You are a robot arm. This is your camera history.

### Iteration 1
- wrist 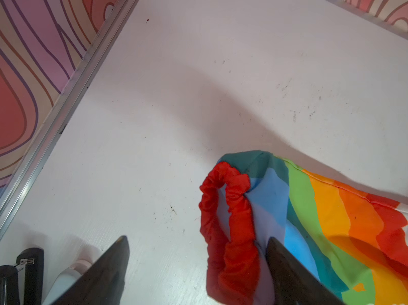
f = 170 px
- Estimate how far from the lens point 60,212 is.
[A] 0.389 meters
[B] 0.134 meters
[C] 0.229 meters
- [C]
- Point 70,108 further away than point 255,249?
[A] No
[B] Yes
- [B]
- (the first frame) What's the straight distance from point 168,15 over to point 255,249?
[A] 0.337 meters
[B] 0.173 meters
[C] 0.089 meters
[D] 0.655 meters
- [A]
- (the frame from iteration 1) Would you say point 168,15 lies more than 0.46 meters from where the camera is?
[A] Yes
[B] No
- [B]

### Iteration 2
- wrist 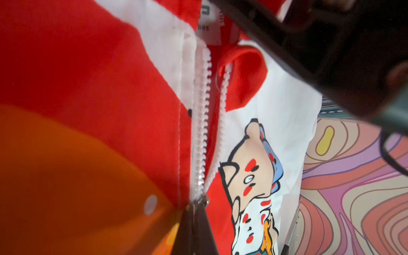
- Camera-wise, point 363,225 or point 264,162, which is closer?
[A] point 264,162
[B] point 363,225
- [A]
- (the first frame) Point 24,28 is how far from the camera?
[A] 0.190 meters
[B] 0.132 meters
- [A]
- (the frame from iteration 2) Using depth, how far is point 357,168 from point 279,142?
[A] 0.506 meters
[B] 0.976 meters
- [A]
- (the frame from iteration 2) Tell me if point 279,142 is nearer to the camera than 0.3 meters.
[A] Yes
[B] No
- [A]
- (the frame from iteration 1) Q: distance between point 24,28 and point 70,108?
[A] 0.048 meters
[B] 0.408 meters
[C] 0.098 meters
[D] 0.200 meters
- [C]
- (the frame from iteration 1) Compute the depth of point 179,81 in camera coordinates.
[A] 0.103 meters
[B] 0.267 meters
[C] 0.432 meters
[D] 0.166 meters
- [B]
